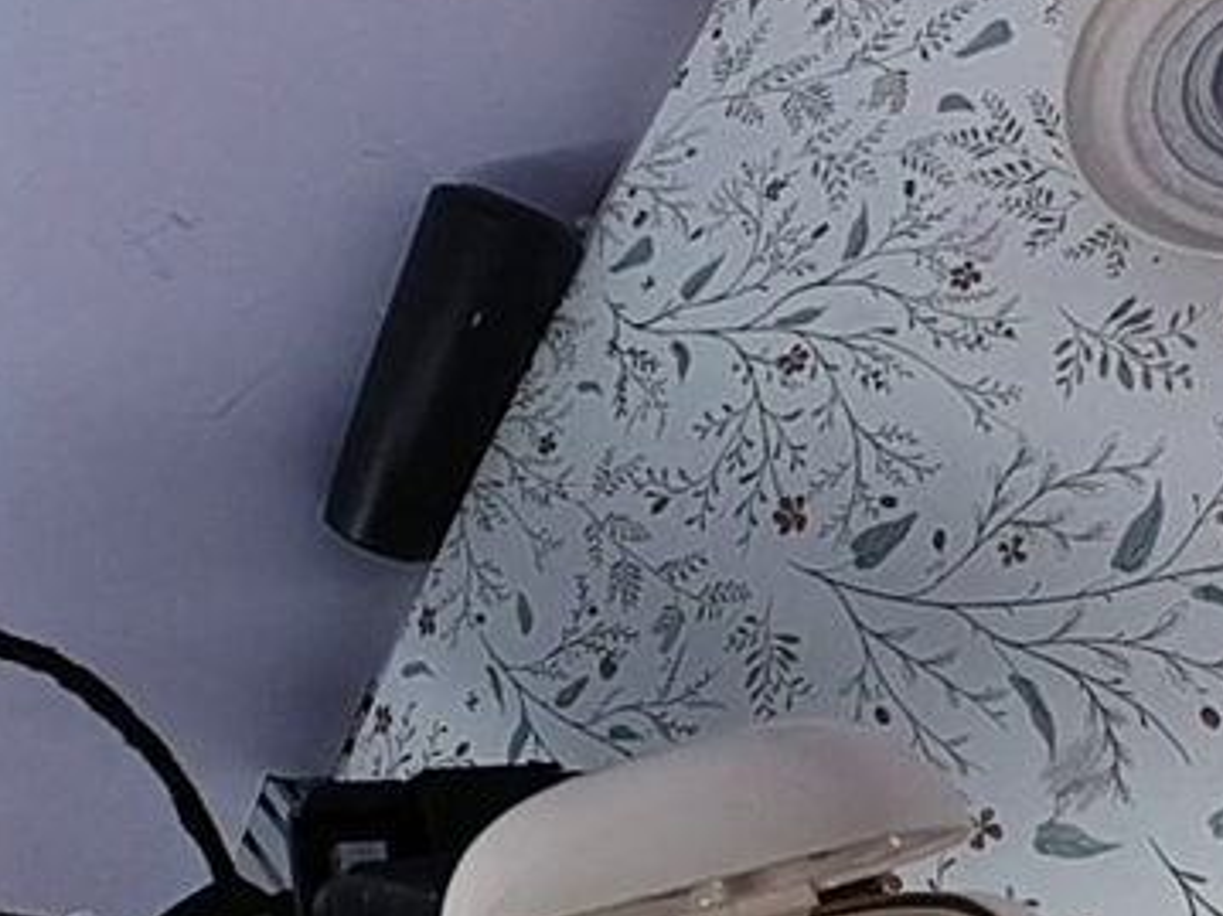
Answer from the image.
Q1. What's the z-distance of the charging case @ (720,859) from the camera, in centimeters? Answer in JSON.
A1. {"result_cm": 9.2}

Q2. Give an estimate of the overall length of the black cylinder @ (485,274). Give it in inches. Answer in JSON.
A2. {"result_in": 8.4}

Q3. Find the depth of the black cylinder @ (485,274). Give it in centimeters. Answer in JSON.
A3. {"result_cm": 61.6}

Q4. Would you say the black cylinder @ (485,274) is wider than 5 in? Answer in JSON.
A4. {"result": false}

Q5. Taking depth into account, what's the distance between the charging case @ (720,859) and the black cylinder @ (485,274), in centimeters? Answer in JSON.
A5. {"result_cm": 56.7}

